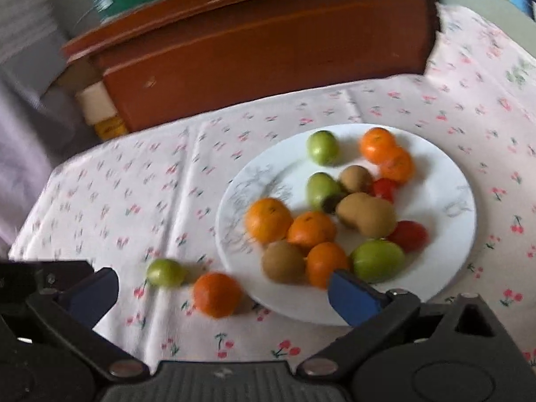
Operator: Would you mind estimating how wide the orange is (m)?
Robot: 0.032
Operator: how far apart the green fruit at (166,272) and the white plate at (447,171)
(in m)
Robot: 0.239
